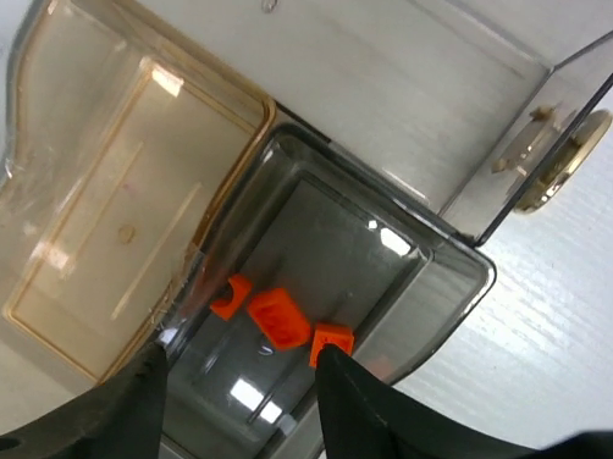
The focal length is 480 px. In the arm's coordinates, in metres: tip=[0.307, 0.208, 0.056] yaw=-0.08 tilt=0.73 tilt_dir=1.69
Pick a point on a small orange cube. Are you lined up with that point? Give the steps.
Small orange cube: pixel (272, 309)
Spot straight below the gripper: (265, 320)
Offset right in the picture ≈ 0.003 m
Offset up in the picture ≈ 0.005 m
Picture right, in the arm's axes = (cos(yaw), sin(yaw)) = (cos(-0.08), sin(-0.08)) = (0.997, -0.080)
Picture up, in the arm's axes = (-sin(yaw), cos(yaw)) = (0.080, 0.997)
Move = offset right × picture right + offset up × picture up = 0.003 × (0.997, -0.080) + 0.005 × (0.080, 0.997) = (0.003, 0.005) m
Goal = tip + move = (0.307, 0.208) + (0.003, 0.005) = (0.310, 0.213) m
Distance to move = √(0.003² + 0.005²) = 0.006 m
Lined up (within 0.02 m)? 0.006 < 0.02, so yes
